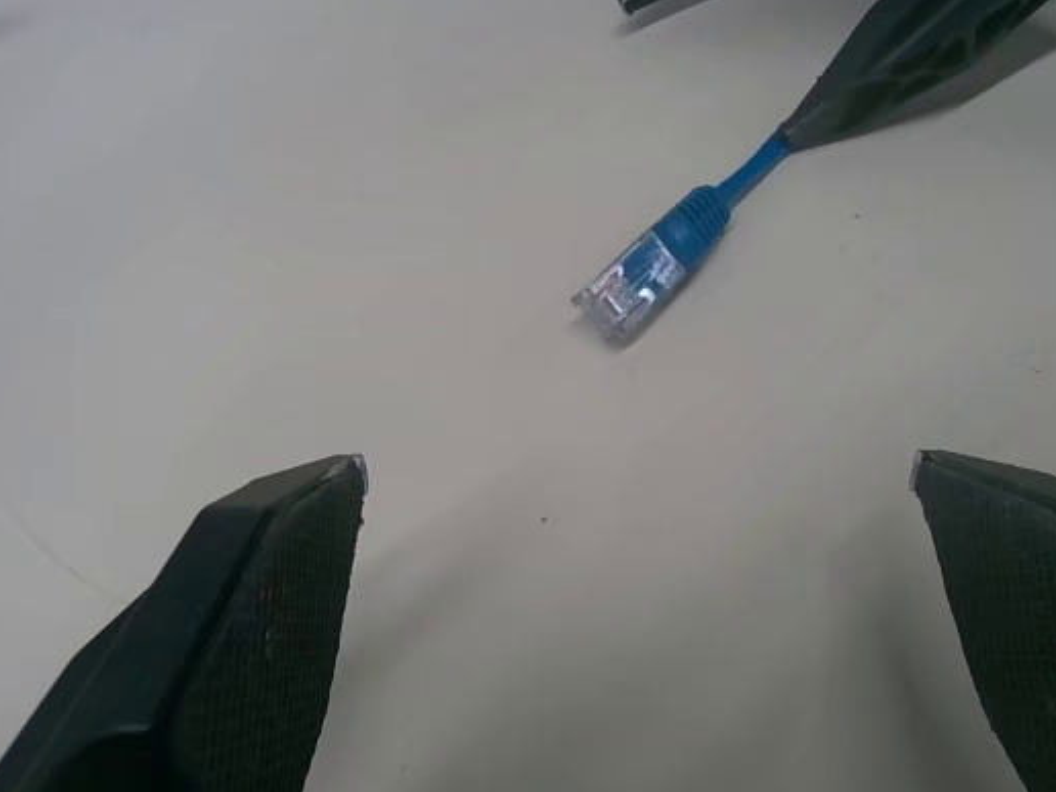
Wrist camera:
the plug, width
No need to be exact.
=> 12 mm
